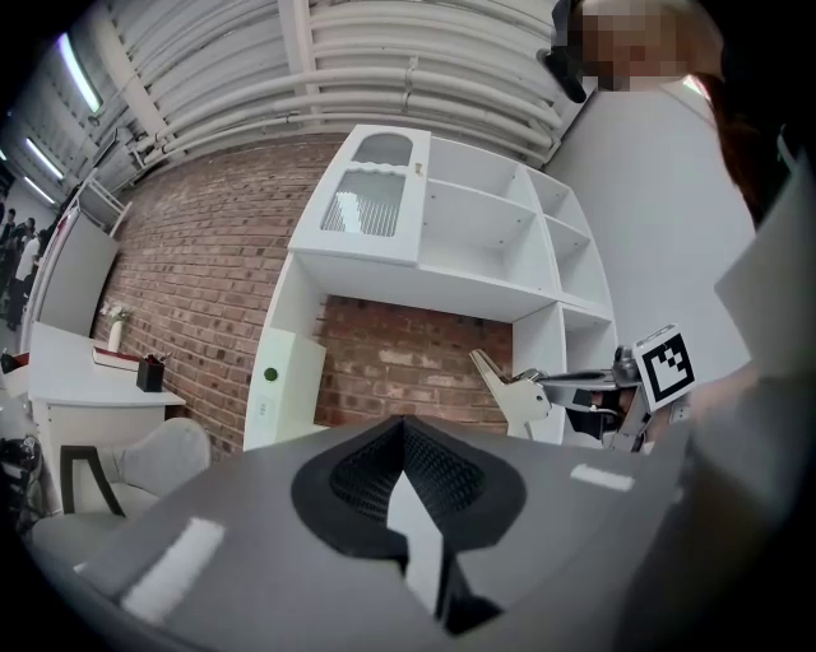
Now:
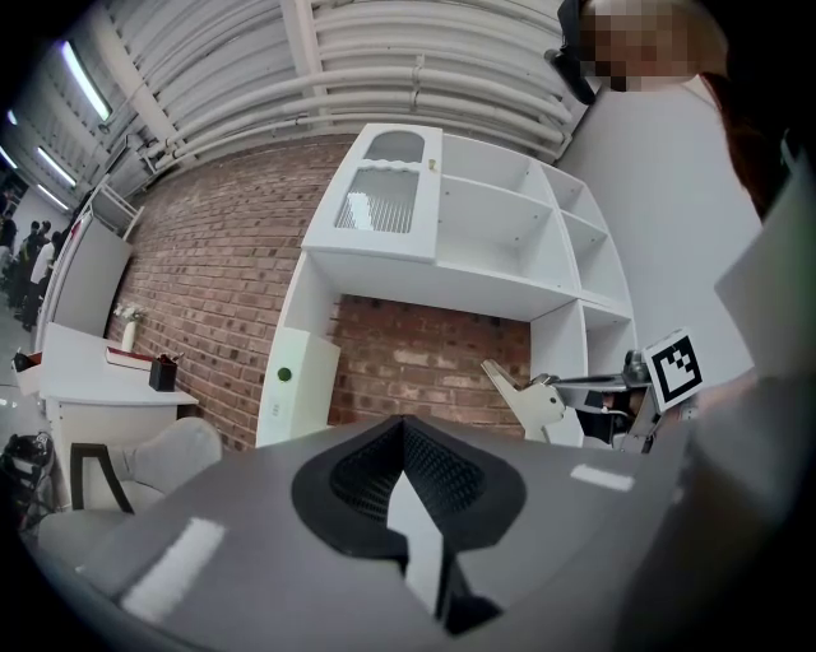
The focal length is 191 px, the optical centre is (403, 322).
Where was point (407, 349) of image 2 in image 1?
[392, 349]
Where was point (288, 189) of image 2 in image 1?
[277, 187]
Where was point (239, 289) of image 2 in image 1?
[225, 289]
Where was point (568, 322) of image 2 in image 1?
[548, 324]
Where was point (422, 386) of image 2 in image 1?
[407, 385]
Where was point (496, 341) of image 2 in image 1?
[479, 342]
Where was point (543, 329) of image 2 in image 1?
[524, 330]
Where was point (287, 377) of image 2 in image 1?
[273, 377]
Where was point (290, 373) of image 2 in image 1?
[276, 373]
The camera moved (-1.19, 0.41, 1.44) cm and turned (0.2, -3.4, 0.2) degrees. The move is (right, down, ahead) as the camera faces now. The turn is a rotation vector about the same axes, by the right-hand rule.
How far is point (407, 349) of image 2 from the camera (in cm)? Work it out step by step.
In image 1: (392, 349)
Lens distortion: small
Corrected for the turn = (392, 349) rotated by (-0.2, 3.4, -0.2) degrees = (403, 350)
Parallax in x = 403 − 407 = -4 px, too small to triangulate
Depth by eye ≈ 66.6 cm
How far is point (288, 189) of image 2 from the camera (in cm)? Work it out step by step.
In image 1: (277, 187)
Lens distortion: too large to triangulate
Depth by eye ≈ 86.8 cm
